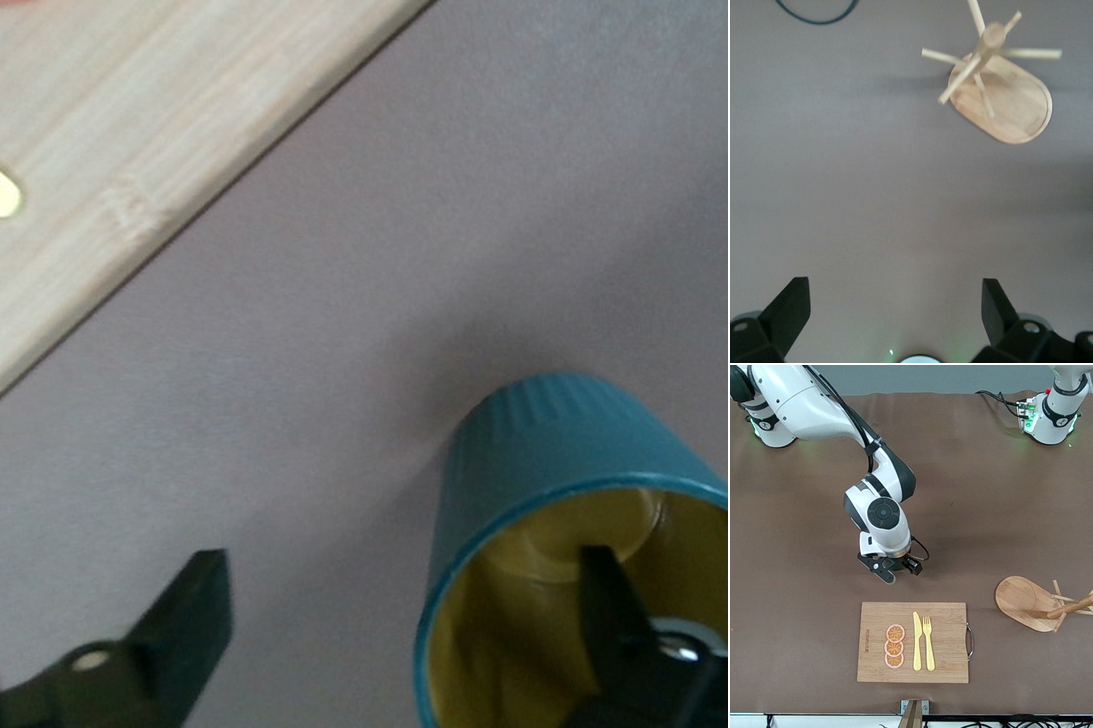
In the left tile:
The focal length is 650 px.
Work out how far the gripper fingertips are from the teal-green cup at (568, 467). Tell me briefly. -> Something like 5.6 centimeters.
